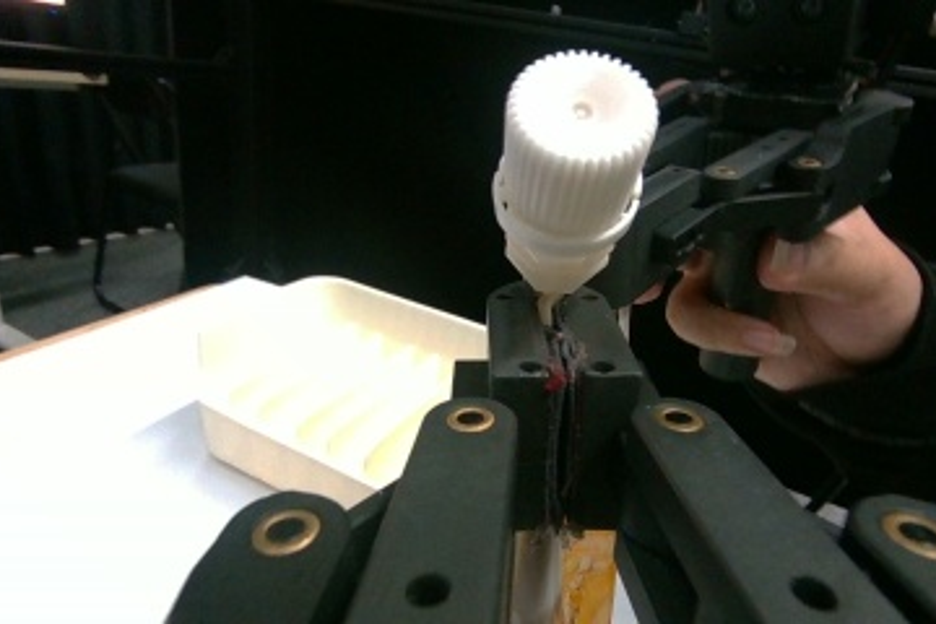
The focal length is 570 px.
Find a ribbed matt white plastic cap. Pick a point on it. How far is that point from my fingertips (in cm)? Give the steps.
Where the fingertips would meet: at (537, 349), depth ≈ 11.4 cm
Ribbed matt white plastic cap: at (583, 105), depth ≈ 7.8 cm
Forward = object depth − fingertip depth = 7.8 − 11.4 = -3.6 cm
Right of the fingertips ≈ 0.3 cm
Down from the fingertips ≈ -3.6 cm
Total distance = √(forward² + right² + down²) = √((-3.6)² + 0.3² + (-3.6)²) = 5.1 cm
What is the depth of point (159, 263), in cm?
210.6
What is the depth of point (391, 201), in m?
1.060
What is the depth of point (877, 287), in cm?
20.1
